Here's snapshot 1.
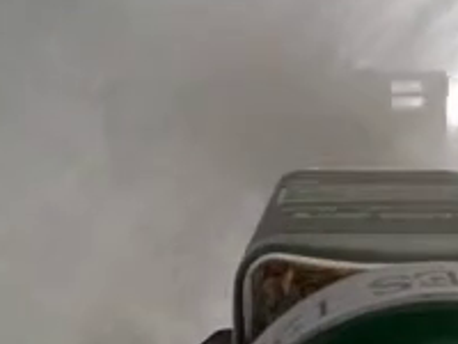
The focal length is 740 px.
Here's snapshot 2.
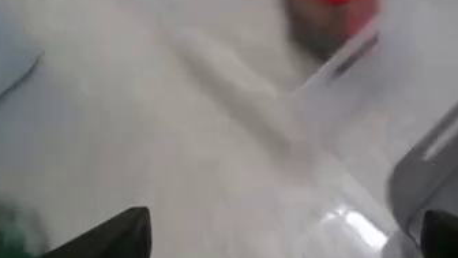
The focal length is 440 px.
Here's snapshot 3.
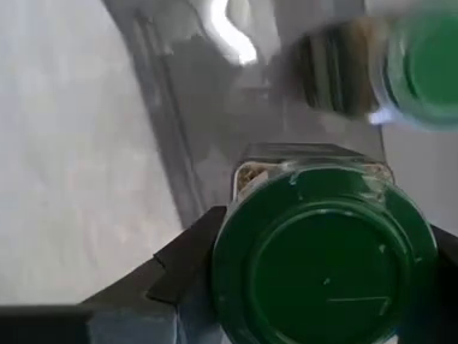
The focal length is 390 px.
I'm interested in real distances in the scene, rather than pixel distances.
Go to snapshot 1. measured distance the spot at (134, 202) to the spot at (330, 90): 65mm
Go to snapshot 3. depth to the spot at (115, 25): 212mm
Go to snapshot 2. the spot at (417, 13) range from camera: 347mm
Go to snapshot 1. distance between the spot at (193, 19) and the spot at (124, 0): 19mm
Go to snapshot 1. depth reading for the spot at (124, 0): 208mm
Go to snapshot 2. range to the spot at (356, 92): 329mm
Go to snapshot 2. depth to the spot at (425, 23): 340mm
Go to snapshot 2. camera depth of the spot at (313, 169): 311mm
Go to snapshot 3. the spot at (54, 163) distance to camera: 229mm
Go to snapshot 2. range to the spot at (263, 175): 319mm
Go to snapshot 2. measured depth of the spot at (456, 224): 91mm
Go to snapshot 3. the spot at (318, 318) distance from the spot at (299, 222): 19mm
